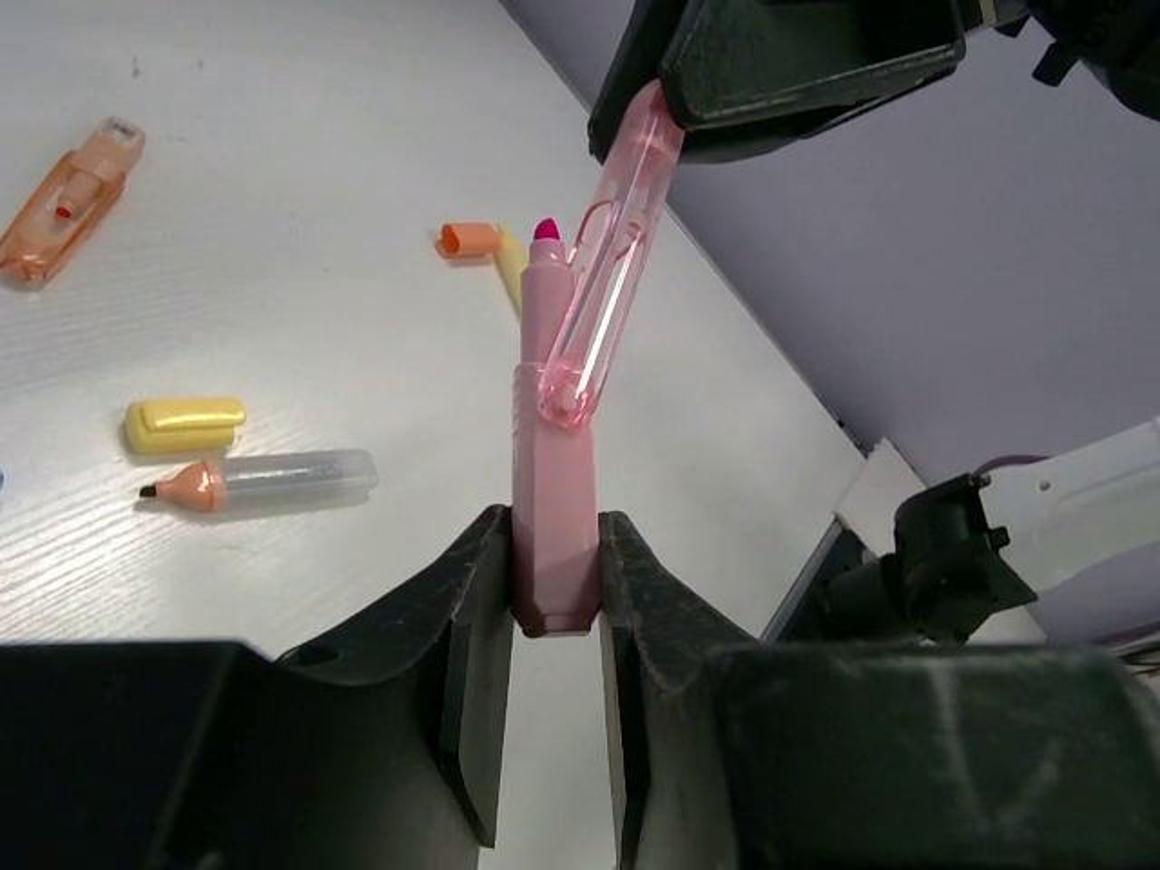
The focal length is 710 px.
If the picture were rotated 270 degrees clockwise, would the yellow cap at (158,425) appear above or below the pink highlighter at (553,463)?
below
If this photo were turned upside down, which would then appear higher in it: the pink highlighter at (553,463) or the orange highlighter at (82,185)?
the pink highlighter
A mislabeled point sits on the yellow cap at (158,425) although it was supposed to mark the pink highlighter at (553,463). Is the mistake an offset to the right or left?
left
Moving the yellow cap at (158,425) and the pink highlighter at (553,463) only sideways so that one eclipses the other as seen from the camera, which does the eclipsing, the pink highlighter at (553,463) or the yellow cap at (158,425)?
the pink highlighter
Would you be wrong to say the orange highlighter at (82,185) is in neither the centre nor the left of the picture?
yes
Does the yellow cap at (158,425) miss out on being the more distant of it and the pink highlighter at (553,463) from the lens?
no
